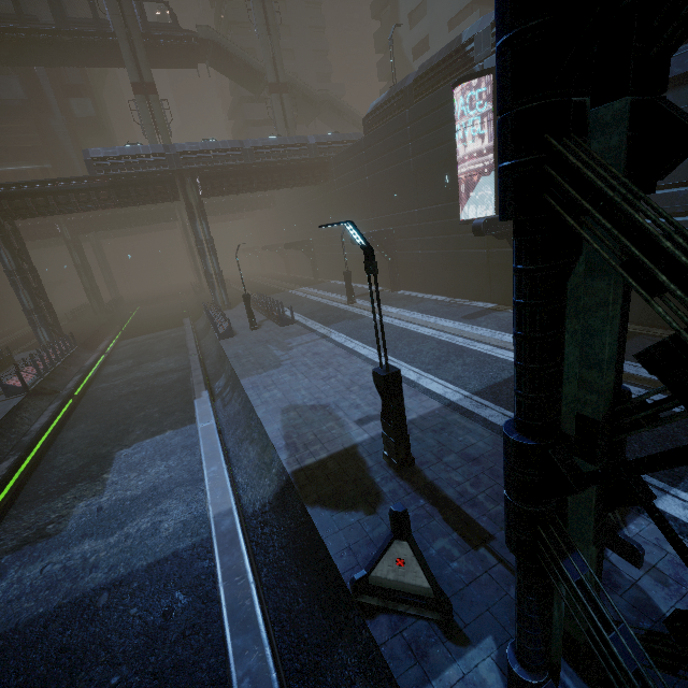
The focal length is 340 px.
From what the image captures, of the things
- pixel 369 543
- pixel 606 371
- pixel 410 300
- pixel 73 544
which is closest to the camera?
pixel 606 371

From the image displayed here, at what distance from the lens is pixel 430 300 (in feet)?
76.4

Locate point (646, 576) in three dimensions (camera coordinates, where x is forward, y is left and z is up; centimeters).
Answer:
(509, -447, -344)

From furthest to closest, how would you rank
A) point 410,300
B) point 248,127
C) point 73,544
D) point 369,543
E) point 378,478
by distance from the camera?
point 248,127
point 410,300
point 73,544
point 378,478
point 369,543

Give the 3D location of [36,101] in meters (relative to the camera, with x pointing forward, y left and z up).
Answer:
(41.44, 37.10, 29.20)

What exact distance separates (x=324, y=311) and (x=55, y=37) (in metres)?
37.5

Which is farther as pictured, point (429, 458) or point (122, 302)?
point (122, 302)

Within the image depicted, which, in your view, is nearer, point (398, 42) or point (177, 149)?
point (177, 149)

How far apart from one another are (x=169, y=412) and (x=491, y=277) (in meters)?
18.3

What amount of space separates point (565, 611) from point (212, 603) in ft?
20.8

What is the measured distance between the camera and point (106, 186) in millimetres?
26328

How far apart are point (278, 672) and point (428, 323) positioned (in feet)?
51.6

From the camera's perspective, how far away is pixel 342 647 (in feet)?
17.7

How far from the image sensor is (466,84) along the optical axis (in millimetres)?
17547

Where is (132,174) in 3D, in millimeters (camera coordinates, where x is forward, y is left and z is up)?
(26594, 16330, 13089)

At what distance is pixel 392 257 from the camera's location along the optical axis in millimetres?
27016

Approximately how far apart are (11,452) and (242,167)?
26.1 metres

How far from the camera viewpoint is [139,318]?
43.8 metres

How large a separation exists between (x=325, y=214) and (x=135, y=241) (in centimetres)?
5835

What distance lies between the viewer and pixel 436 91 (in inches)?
760

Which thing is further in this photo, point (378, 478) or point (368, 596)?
point (378, 478)

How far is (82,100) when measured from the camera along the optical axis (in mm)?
44906

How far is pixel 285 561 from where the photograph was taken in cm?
725
